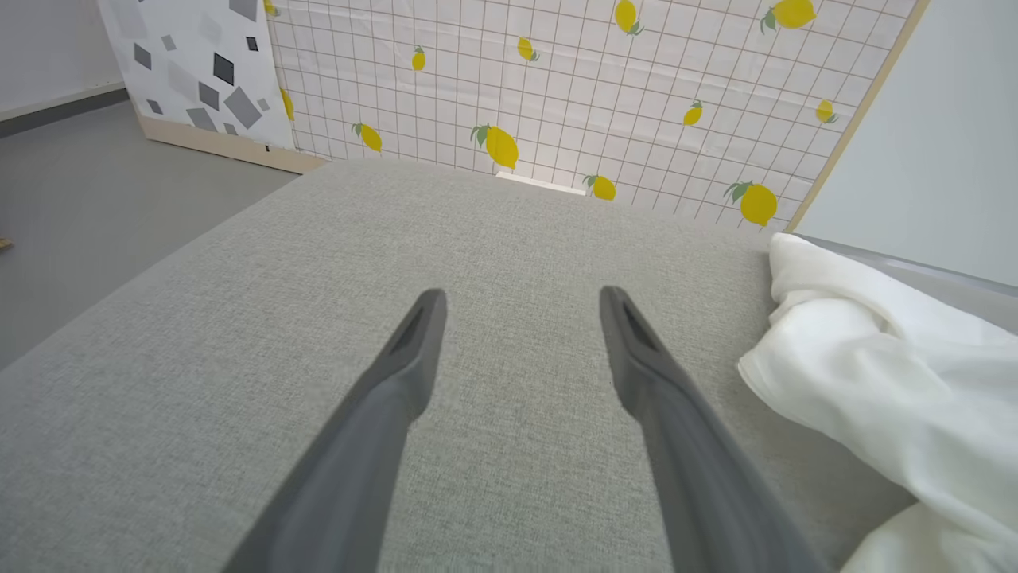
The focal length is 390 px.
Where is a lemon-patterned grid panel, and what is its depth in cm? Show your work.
Pixel: (556, 80)
Edges: (295, 114), (854, 114)
Apparent size = 854 - 295 = 559 px
Real size ~ 119.7 cm
Distance = focal length * real size / apparent size = 390 * 119.7 / 559 = 83.5 cm
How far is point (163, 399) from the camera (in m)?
0.19
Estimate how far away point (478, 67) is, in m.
0.81
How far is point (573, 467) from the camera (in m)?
0.18
